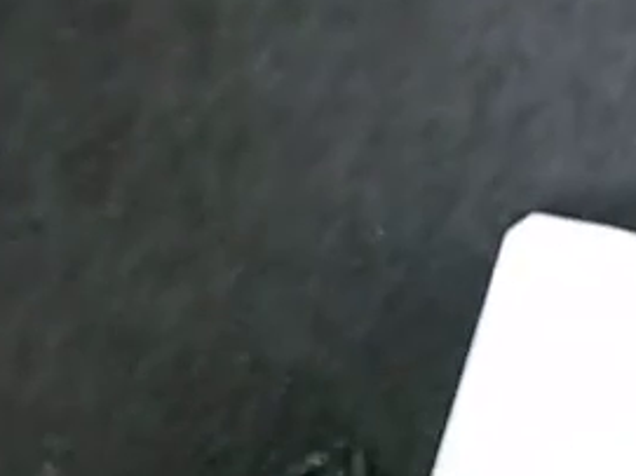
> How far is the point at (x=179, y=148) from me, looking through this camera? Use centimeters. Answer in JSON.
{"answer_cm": 10.2}
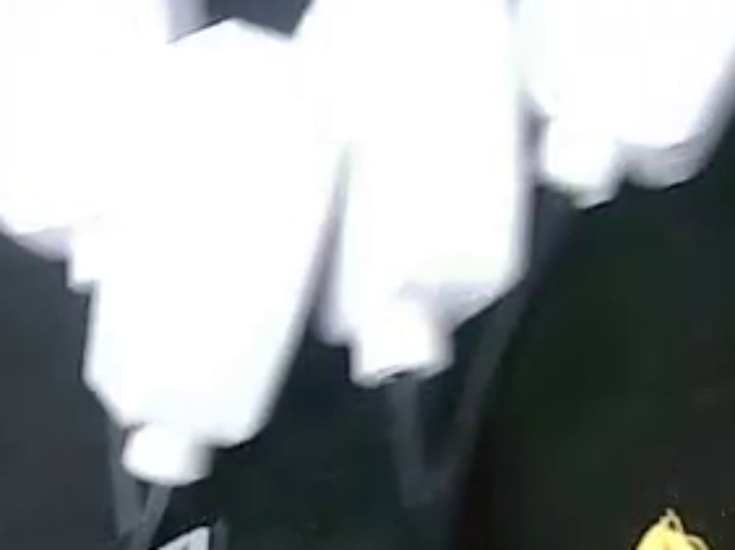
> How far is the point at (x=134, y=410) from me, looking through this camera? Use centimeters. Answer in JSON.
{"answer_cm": 14.9}
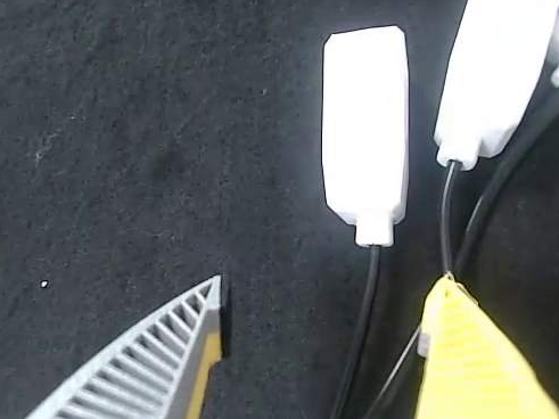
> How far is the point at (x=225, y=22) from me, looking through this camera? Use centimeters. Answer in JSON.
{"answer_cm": 19.1}
